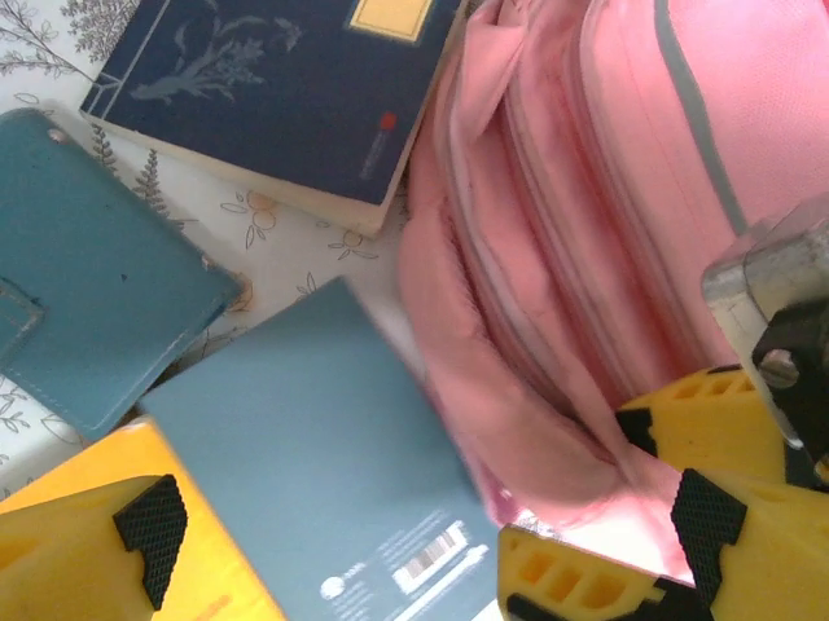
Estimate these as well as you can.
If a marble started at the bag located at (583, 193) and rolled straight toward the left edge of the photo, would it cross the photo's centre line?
Yes

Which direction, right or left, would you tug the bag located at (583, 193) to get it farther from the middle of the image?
Right

